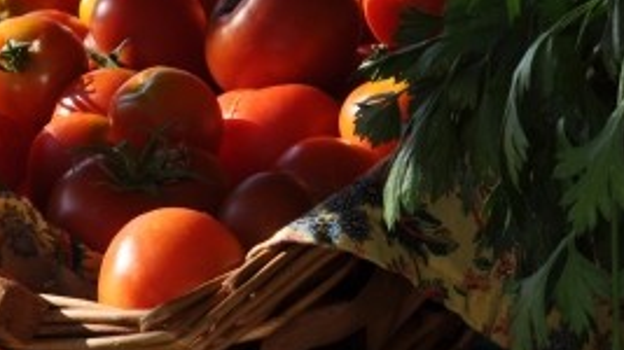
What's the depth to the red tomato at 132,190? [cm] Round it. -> Around 106 cm
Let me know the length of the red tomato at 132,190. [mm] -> Around 68 mm
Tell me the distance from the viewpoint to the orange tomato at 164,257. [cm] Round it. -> Around 99 cm
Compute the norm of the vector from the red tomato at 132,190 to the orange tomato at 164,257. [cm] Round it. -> Around 8 cm
